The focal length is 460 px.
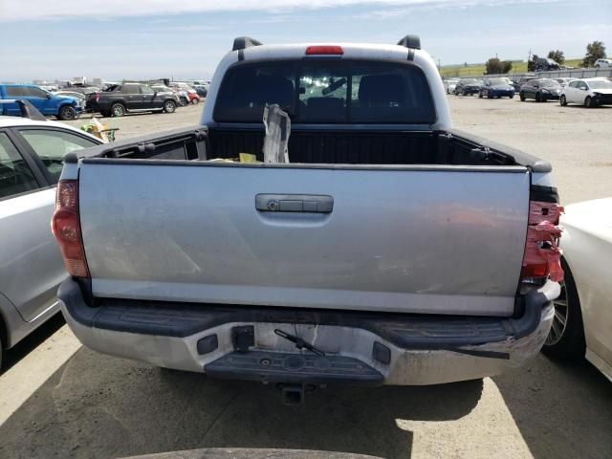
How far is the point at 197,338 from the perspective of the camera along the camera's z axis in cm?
211

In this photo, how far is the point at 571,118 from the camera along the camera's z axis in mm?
22547

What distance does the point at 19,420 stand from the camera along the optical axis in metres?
2.78

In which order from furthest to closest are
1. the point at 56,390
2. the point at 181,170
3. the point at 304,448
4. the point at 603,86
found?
1. the point at 603,86
2. the point at 56,390
3. the point at 304,448
4. the point at 181,170

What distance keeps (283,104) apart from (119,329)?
2.47m

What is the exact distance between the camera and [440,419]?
2.76 m

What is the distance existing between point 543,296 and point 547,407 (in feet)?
4.14

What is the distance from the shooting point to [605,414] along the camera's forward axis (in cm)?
281

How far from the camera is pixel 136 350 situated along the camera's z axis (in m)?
2.18

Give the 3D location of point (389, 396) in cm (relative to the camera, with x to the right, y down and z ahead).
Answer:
(54, 108, 296)

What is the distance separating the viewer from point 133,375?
10.6ft

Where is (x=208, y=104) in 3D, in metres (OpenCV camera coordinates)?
(-0.84, -1.08, 3.98)

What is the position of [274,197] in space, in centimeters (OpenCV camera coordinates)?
(-13, -14, 196)

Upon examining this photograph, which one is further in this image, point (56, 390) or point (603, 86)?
point (603, 86)

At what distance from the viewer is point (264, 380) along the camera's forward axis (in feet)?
6.81

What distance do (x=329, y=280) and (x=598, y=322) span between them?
1.81m

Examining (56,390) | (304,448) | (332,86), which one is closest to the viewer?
(304,448)

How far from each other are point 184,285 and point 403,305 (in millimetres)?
1024

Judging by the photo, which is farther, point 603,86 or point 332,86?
point 603,86

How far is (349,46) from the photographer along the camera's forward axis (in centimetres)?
375

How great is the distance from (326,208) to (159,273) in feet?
2.79

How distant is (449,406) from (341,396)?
68cm

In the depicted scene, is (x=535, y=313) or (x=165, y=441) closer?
(x=535, y=313)
